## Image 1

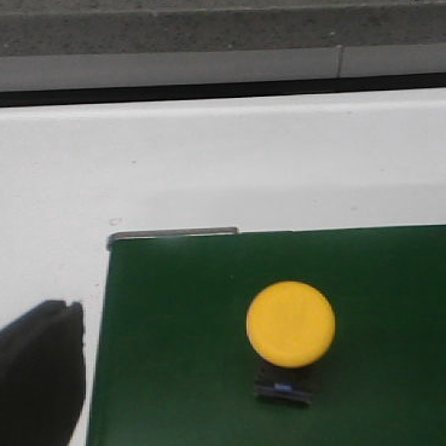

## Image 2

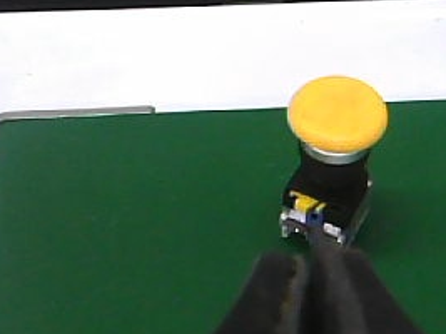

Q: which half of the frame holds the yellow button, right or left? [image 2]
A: right
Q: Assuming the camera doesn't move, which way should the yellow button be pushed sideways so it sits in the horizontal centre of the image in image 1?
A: left
